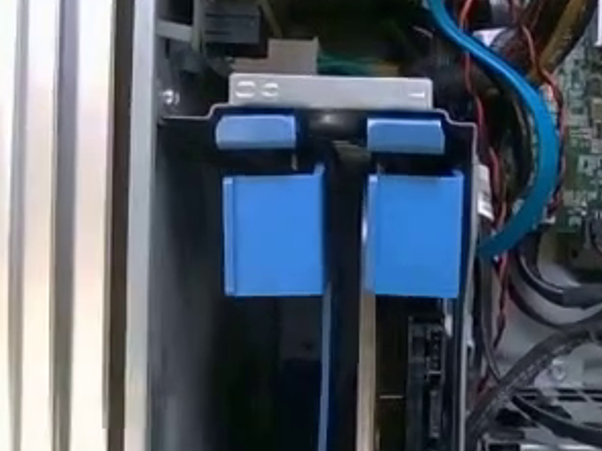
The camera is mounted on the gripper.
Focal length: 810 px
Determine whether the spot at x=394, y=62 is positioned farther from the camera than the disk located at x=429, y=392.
Yes

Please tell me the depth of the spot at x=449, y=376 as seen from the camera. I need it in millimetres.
180 mm

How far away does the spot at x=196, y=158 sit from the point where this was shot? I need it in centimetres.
18.7 cm

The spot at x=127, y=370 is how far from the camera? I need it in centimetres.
16.6 cm

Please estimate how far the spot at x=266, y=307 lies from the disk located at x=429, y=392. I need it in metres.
0.150 m

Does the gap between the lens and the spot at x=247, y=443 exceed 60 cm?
No

